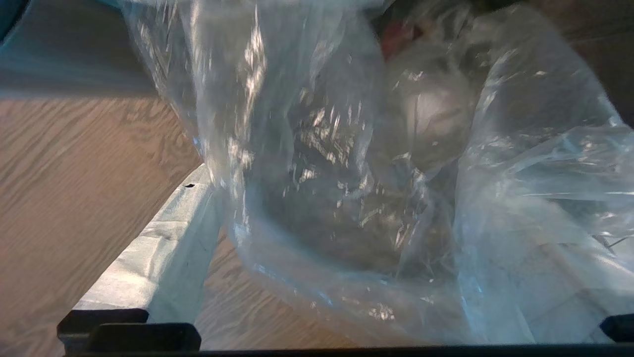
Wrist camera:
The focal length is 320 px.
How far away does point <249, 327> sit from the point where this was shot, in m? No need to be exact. It's 0.53 metres away.
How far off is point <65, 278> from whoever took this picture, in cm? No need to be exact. Close to 53 centimetres.
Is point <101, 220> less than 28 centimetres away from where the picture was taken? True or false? false
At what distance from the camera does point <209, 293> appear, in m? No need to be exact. 0.52 metres.
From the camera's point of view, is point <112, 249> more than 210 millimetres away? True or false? true
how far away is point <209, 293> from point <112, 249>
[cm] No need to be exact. roughly 17 centimetres
